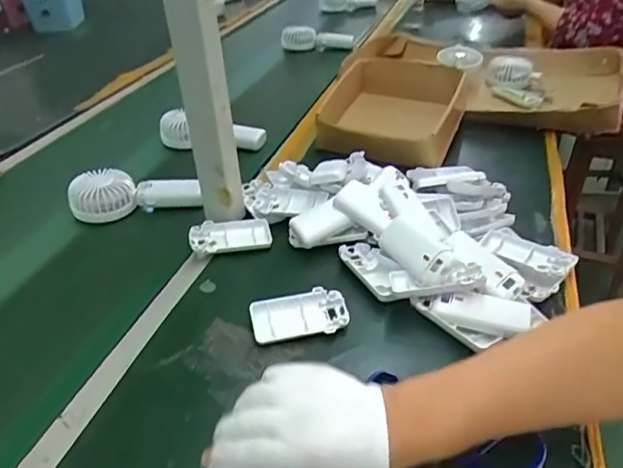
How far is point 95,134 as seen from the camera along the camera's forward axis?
0.86 meters

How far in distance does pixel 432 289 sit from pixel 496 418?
0.525 ft

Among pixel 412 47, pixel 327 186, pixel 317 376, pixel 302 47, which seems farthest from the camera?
pixel 302 47

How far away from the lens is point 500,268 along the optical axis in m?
0.55

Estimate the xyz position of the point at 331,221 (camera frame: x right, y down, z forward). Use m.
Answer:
(0.023, -0.015, 0.608)

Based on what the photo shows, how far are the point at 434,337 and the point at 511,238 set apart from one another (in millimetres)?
178

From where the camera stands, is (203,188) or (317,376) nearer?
(317,376)

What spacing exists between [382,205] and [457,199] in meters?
0.11

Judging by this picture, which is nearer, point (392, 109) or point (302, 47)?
point (392, 109)

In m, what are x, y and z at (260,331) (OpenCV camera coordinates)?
(-0.049, 0.094, 0.499)

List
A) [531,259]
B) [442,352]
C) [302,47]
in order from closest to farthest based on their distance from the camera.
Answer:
[442,352]
[531,259]
[302,47]

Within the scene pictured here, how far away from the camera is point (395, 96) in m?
0.91

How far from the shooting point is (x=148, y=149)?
2.850ft

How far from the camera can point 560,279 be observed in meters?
0.56

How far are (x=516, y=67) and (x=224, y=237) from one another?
753 mm

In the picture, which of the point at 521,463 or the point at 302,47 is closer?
the point at 521,463

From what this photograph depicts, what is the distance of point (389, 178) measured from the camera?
656 mm

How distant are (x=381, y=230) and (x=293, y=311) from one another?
5.69 inches

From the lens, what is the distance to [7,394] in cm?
69.0

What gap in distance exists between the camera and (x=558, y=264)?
0.56 meters

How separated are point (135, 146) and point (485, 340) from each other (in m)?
0.65

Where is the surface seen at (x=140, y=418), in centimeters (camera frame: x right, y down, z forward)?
(-14.3, 15.4, 43.1)

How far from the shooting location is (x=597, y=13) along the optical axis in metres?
1.27
